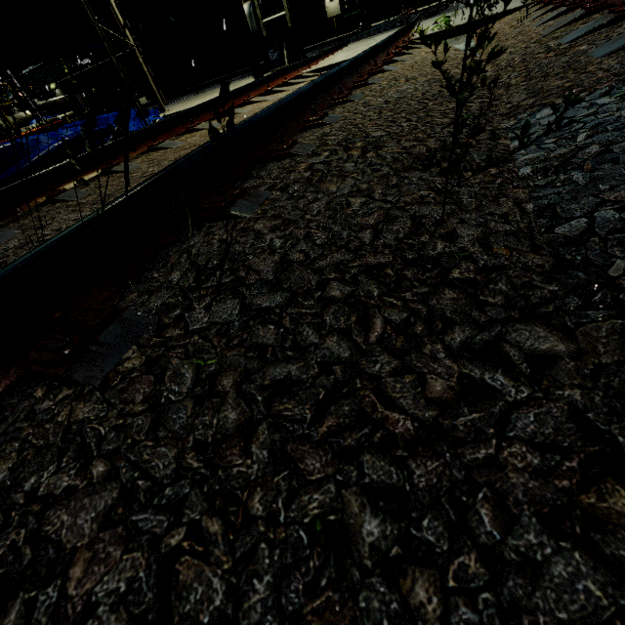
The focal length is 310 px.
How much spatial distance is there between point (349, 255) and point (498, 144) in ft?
3.42

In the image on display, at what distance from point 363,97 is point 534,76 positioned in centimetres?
111

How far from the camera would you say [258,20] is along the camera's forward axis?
9.55 meters

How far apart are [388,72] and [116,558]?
408 cm

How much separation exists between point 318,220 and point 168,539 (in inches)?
36.4

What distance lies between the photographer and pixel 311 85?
2211 mm

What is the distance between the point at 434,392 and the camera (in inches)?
22.2

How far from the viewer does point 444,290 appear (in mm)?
752

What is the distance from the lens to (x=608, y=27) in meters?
2.08

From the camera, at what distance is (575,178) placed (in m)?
1.02

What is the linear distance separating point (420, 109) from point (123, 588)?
2.42 metres

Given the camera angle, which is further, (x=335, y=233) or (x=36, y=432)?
(x=335, y=233)

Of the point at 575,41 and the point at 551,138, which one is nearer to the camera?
the point at 551,138

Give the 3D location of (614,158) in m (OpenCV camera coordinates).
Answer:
(0.99, -0.50, 1.02)

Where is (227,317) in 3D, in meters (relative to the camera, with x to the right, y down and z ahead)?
(-0.21, 0.01, 0.77)

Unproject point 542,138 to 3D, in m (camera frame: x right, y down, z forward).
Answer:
(0.96, -0.73, 1.30)

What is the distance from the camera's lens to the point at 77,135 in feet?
15.7

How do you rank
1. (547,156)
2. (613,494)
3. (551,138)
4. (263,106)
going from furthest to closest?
(263,106)
(551,138)
(547,156)
(613,494)

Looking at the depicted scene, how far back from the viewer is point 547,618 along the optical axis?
352 mm

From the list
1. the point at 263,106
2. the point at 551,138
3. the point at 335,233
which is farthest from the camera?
the point at 263,106

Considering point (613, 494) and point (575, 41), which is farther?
point (575, 41)

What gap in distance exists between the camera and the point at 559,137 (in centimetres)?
127

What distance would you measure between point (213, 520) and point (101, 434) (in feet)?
0.94
